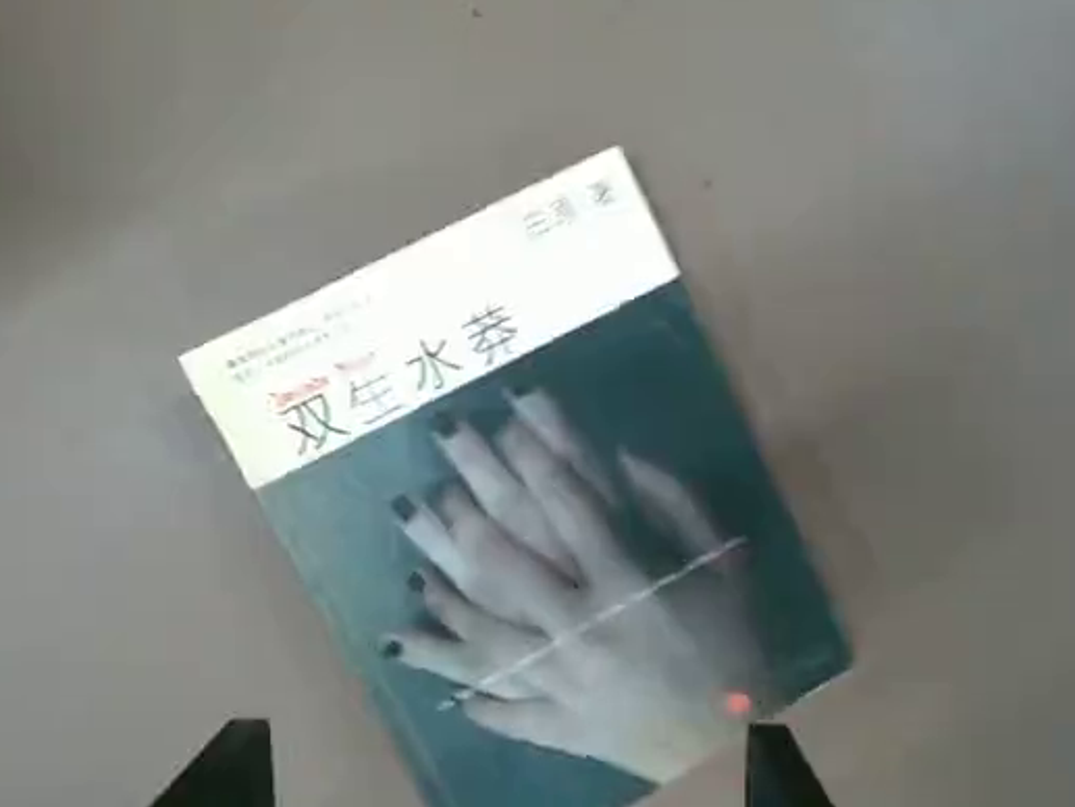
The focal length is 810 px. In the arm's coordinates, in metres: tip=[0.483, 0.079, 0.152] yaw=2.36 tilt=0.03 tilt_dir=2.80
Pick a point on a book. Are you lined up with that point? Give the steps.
Book: at (495, 450)
Going straight down, the gripper lands at: (528, 575)
Error right in the image: about -0.011 m
Error up in the image: about 0.044 m
Image right, in the arm's axes = (cos(yaw), sin(yaw)) = (cos(2.36), sin(2.36)) = (-0.710, 0.704)
Image up, in the arm's axes = (-sin(yaw), cos(yaw)) = (-0.704, -0.710)
Move = error right * image right + error up * image up = -0.011 * (-0.710, 0.704) + 0.044 * (-0.704, -0.710) = (-0.023, -0.039) m
Target = tip + move = (0.483, 0.079) + (-0.023, -0.039) = (0.460, 0.040) m
Distance to move = sqrt((-0.023)^2 + (-0.039)^2) = 0.045 m
Lined up (within 0.02 m)? 0.045 >= 0.02, so no
